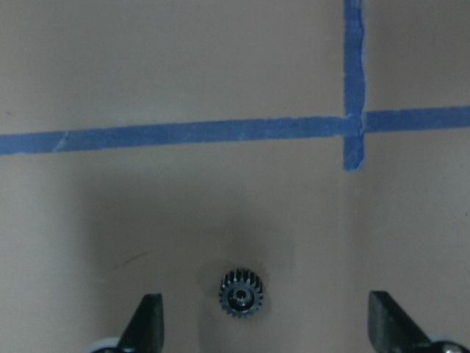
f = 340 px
Operator: How should I move, left or right, to get my gripper in line with the bearing gear?
Robot: Left
Operator: vertical offset of the bearing gear from the tool axis in the end effector's frame, in cm?
Robot: 0.3 cm up
Operator: How far away from the viewer does the bearing gear sit, in cm?
Robot: 15.8 cm
